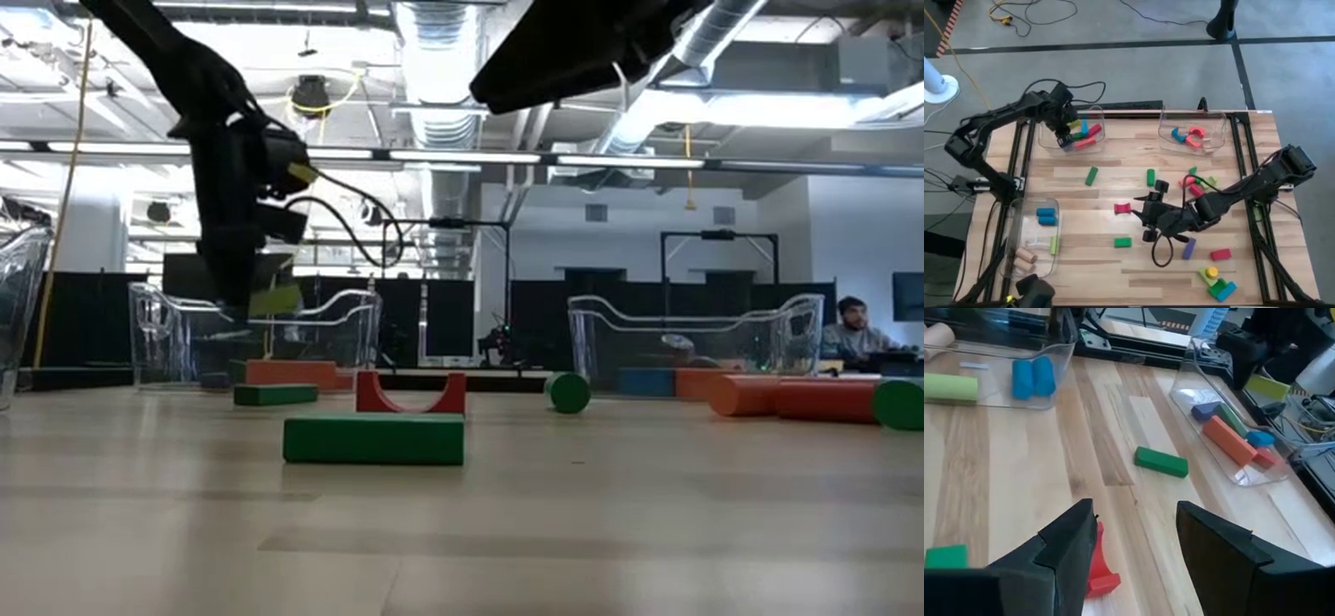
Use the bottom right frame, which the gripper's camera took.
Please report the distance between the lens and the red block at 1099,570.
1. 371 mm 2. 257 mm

2

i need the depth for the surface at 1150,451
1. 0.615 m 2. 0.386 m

2

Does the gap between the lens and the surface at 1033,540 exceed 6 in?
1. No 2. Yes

1

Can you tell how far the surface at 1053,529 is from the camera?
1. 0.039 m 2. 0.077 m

2

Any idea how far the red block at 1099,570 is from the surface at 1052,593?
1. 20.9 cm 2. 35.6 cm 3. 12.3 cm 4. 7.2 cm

1

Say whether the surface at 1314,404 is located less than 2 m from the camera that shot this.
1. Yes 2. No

2

